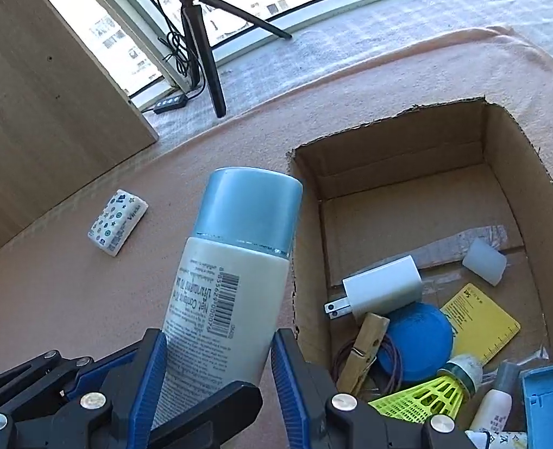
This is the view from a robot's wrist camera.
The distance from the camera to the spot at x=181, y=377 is 10.9 cm.
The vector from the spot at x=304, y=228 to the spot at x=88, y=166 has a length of 42.7 cm.
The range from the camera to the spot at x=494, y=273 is 18.5 cm.
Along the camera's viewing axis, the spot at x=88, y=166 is 48.3 cm out.
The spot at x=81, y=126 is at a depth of 43.3 cm.
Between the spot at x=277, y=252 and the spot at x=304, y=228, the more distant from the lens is the spot at x=304, y=228.
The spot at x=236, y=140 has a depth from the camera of 38.6 cm.
